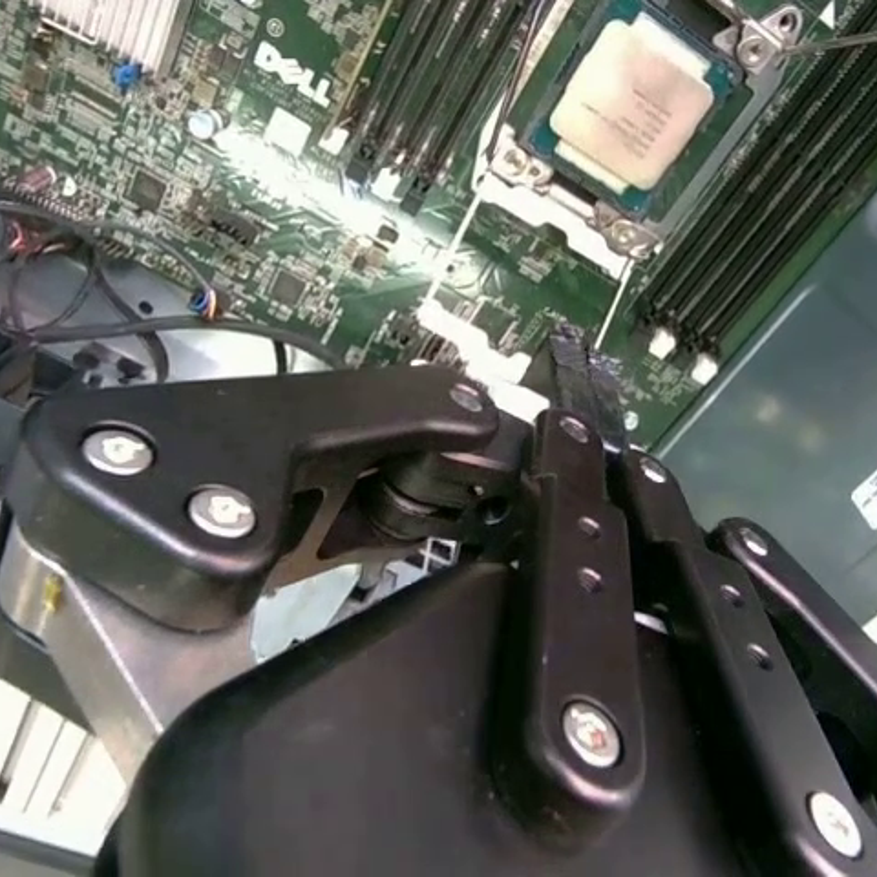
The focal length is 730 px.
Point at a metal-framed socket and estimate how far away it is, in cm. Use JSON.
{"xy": [609, 223], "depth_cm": 26.0}
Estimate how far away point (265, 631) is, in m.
0.26
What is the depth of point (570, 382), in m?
0.15
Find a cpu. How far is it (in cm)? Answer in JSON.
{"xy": [636, 101], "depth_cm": 23.4}
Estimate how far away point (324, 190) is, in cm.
25.9
